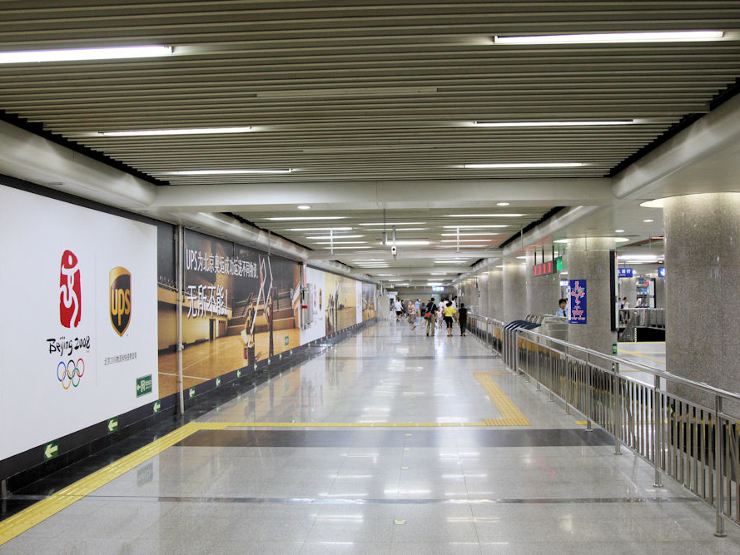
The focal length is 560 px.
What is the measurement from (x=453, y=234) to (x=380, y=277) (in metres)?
23.0

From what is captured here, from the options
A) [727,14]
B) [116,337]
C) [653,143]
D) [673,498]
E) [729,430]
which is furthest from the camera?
[116,337]

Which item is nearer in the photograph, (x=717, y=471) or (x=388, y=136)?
(x=717, y=471)

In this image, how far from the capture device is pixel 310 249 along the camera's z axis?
15878 mm

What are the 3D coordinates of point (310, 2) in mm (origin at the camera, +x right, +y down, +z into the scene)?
(-290, -1339, 2719)

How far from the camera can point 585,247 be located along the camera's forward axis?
36.2 ft

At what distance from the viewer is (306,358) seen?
15152mm

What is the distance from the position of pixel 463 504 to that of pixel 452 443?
1686mm

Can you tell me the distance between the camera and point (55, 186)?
544 cm

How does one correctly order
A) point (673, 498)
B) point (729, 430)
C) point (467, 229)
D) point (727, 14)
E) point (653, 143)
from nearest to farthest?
point (727, 14)
point (729, 430)
point (673, 498)
point (653, 143)
point (467, 229)

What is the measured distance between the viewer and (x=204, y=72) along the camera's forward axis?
350 centimetres

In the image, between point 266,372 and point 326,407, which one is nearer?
point 326,407

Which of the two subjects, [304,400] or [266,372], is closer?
[304,400]

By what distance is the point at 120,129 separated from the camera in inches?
182

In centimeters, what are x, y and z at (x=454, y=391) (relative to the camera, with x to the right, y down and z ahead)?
(137, 186, 907)

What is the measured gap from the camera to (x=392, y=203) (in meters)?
7.05

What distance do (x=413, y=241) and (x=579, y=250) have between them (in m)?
4.72

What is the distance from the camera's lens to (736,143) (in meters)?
4.04

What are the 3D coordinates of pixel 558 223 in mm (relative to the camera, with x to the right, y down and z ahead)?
(3237, -930, 9542)

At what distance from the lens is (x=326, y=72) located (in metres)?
3.50

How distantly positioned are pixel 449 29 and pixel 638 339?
2108 centimetres

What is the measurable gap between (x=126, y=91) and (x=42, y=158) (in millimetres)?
1450

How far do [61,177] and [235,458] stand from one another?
10.1ft
